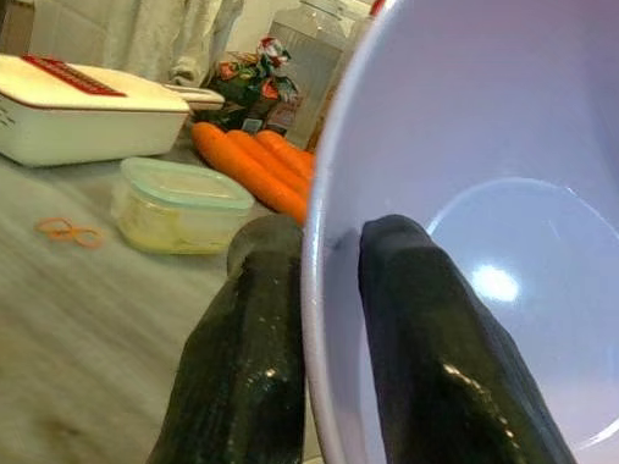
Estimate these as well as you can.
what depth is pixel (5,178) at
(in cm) 33.8
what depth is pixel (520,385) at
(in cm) 6.2
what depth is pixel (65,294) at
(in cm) 25.2
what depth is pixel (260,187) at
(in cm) 50.9
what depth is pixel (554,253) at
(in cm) 12.8
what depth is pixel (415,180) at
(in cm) 11.0
